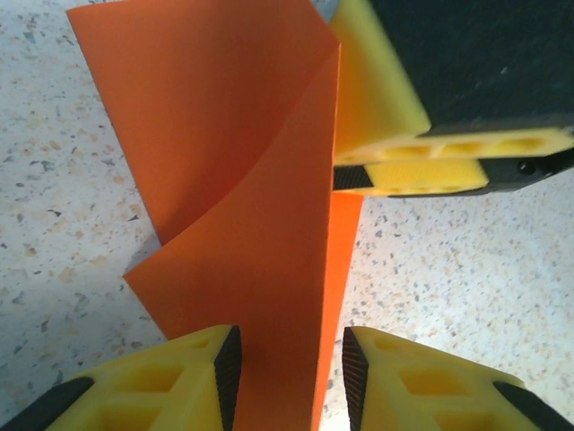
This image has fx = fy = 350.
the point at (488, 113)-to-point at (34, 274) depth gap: 32 mm
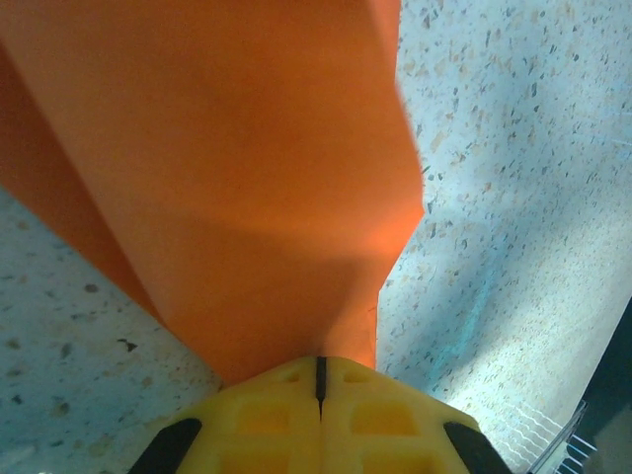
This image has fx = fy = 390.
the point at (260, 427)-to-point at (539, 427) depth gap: 301 mm
